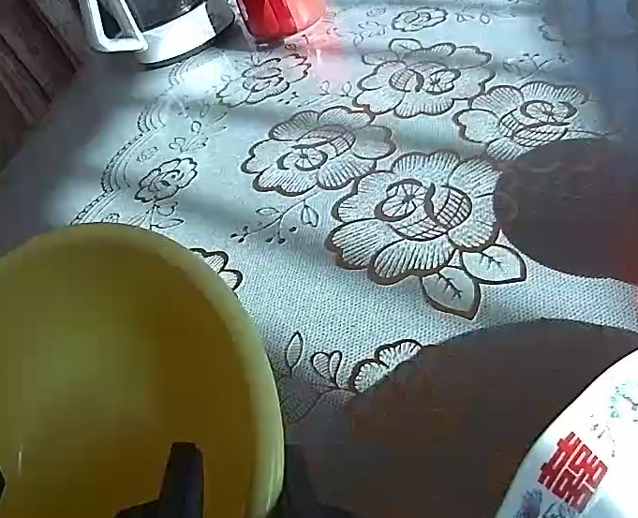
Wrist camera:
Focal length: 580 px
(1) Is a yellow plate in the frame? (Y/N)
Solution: Y
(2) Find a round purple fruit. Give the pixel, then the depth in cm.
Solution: I can't see the round purple fruit here.
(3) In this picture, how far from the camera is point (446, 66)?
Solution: Looks like 44.6 centimeters.
